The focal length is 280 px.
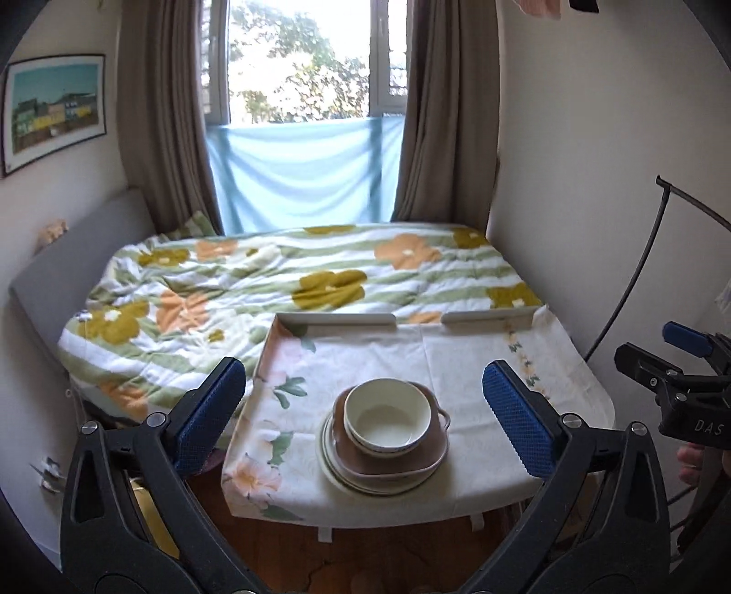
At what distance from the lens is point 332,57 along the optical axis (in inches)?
46.78

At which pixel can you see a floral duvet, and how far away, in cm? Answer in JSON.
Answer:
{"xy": [256, 293], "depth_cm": 104.6}

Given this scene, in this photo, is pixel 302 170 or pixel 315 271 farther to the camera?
pixel 302 170

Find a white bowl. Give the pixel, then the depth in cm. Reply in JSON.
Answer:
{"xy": [387, 415], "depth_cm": 38.0}

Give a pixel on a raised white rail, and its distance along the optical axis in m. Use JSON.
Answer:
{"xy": [338, 320], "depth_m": 0.619}

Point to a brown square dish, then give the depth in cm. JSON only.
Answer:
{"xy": [395, 462], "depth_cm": 30.9}

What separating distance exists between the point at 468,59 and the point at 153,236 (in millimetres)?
1954

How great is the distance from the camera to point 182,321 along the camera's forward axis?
882mm

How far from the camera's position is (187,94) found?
1.04 metres

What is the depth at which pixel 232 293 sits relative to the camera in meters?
1.04

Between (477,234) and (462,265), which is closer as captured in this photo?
(462,265)

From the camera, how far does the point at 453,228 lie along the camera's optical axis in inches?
58.03

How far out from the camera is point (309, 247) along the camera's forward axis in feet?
4.28

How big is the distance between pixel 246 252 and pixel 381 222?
29.76 inches

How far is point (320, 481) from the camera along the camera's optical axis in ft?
1.10

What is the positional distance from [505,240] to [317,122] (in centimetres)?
121.9

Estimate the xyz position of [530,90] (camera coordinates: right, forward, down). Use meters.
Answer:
(0.774, 0.930, -0.913)

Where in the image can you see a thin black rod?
(643, 258)

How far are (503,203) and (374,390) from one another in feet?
4.52

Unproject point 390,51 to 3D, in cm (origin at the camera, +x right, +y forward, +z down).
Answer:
(13.1, 117.3, -129.1)

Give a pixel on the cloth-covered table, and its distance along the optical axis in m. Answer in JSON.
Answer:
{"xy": [457, 366], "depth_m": 0.528}

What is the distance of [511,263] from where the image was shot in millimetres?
1354

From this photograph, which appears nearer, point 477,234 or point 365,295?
point 365,295
